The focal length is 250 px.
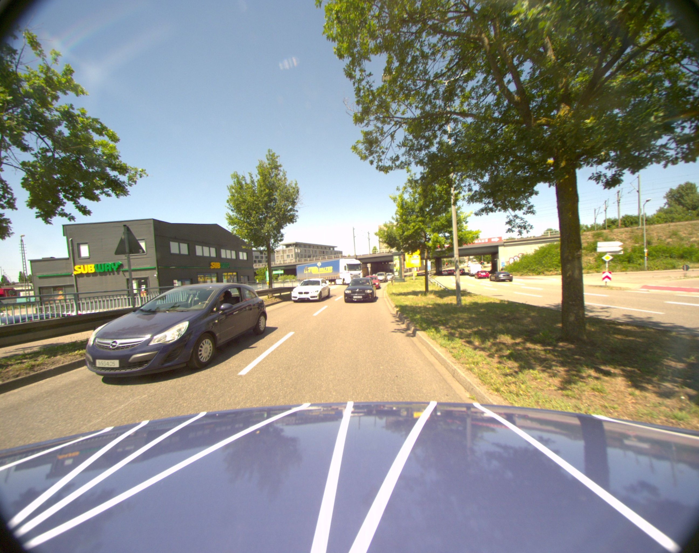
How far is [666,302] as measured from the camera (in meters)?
11.4

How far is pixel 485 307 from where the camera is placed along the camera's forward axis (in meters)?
10.1

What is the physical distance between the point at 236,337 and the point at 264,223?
10136 millimetres

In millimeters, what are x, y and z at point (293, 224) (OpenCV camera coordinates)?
(-4334, -4137, 18672)

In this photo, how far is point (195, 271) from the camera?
24552 mm

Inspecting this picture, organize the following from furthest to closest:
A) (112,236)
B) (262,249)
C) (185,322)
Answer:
(112,236), (262,249), (185,322)

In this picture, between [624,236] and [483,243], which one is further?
[483,243]

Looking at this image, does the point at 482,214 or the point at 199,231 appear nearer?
the point at 482,214

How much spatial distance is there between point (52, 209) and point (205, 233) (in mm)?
23075

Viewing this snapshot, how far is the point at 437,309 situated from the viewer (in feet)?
32.9

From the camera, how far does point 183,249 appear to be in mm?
23186

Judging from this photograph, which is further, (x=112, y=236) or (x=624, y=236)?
(x=624, y=236)

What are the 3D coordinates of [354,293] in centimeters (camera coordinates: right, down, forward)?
(21, 78, 1355)

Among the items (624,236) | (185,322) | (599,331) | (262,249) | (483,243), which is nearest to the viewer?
(185,322)

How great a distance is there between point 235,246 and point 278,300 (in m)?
20.6

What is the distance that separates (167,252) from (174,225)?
271cm

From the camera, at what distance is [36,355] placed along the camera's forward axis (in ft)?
18.9

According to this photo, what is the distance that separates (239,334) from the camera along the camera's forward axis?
5645mm

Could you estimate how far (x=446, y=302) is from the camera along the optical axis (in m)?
13.1

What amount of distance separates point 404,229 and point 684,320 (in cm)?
1064

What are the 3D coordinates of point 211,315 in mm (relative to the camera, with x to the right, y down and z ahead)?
(-2619, 678, 4624)

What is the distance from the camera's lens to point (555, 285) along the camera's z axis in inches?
916

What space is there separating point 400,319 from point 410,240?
7329 millimetres
